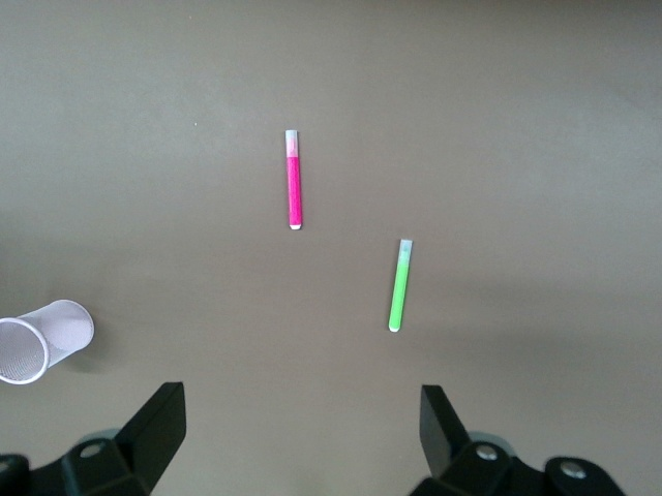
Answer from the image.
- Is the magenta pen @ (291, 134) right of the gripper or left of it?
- Left
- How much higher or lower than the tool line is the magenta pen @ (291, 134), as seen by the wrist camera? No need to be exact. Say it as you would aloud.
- Up one hundred sixty-nine millimetres
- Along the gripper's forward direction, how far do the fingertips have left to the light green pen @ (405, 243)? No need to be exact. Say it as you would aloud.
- Three hundred ninety-one millimetres
